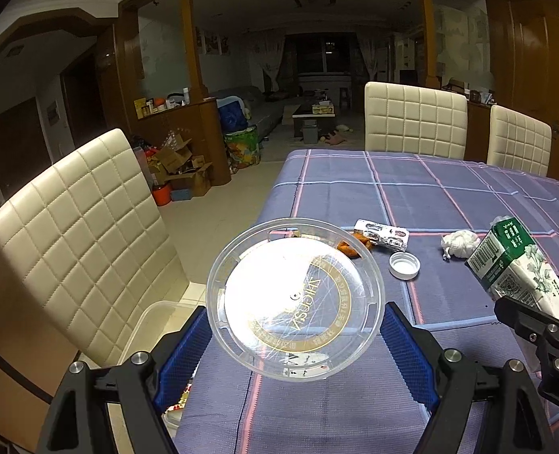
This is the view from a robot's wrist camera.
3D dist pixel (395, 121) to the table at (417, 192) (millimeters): 436
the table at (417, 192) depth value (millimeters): 431
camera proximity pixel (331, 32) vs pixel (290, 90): pixel (331, 32)
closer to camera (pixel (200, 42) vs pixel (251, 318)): pixel (251, 318)
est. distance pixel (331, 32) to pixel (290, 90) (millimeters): 1832
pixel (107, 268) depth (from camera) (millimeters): 430
